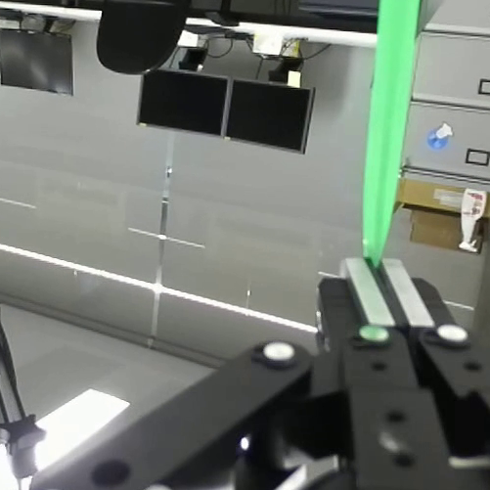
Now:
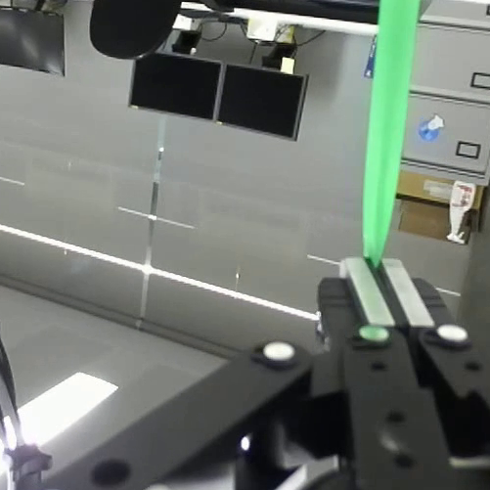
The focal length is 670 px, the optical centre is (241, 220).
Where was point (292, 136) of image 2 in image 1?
[300, 149]
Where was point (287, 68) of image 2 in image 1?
[293, 82]
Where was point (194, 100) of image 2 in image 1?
[201, 116]
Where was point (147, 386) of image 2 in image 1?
[154, 397]
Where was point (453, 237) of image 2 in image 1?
[465, 245]
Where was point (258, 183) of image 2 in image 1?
[267, 198]
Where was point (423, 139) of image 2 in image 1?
[432, 147]
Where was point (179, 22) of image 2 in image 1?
[185, 38]
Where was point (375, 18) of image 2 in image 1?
[375, 26]
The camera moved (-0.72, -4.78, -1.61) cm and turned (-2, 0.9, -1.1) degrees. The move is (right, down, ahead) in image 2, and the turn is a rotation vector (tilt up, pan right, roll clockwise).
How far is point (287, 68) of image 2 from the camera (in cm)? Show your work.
Match in image 1: (293, 82)
Lens distortion: small
With the camera's turn undone = (293, 82) rotated by (2, -0.9, 1.1) degrees = (286, 59)
Parallax in y = 59 - 68 = -9 px, too small to triangulate
Depth by eye ≈ 353.0 cm
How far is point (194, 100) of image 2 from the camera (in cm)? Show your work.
Match in image 1: (201, 116)
Lens distortion: small
With the camera's turn undone = (201, 116) rotated by (2, -0.9, 1.1) degrees = (192, 91)
Parallax in y = 91 - 100 = -9 px, too small to triangulate
Depth by eye ≈ 369.8 cm
